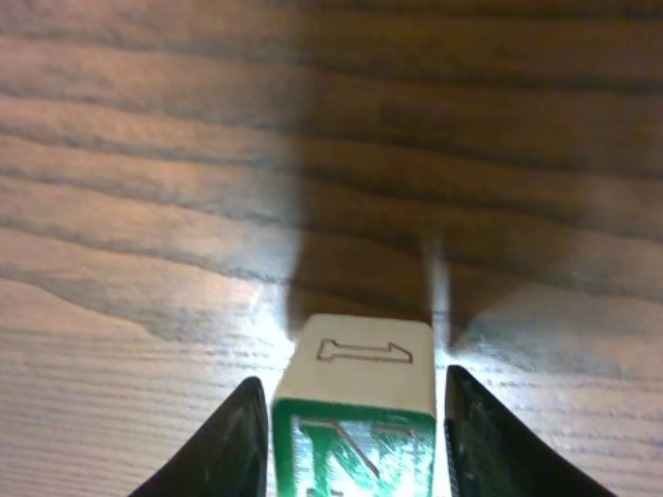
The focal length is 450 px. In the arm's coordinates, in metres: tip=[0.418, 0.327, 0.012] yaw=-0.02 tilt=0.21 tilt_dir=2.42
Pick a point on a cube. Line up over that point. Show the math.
Cube: at (355, 407)
Spot straight below the gripper: (342, 410)
Error right in the picture ≈ 0.005 m
Error up in the picture ≈ 0.011 m
Picture right, in the arm's axes = (cos(yaw), sin(yaw)) = (cos(-0.02), sin(-0.02)) = (1.000, -0.020)
Picture up, in the arm's axes = (-sin(yaw), cos(yaw)) = (0.020, 1.000)
Move = error right × picture right + error up × picture up = 0.005 × (1.000, -0.020) + 0.011 × (0.020, 1.000) = (0.005, 0.011) m
Target = tip + move = (0.418, 0.327) + (0.005, 0.011) = (0.423, 0.338) m
Distance to move = √(0.005² + 0.011²) = 0.012 m
Lined up before moving (within 0.02 m)? 0.012 < 0.02, so yes
